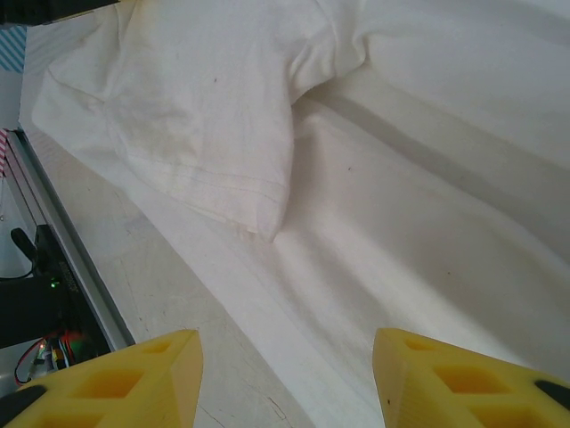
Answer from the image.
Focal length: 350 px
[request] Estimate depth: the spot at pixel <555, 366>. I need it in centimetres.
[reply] 9.6cm.
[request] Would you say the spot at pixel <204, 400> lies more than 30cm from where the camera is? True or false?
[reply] False.
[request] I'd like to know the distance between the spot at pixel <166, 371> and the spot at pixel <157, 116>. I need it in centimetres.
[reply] 17.0cm.
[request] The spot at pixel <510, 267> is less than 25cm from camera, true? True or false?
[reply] True.
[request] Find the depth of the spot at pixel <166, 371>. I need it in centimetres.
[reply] 7.0cm.
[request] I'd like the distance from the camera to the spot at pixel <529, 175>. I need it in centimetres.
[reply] 9.7cm.
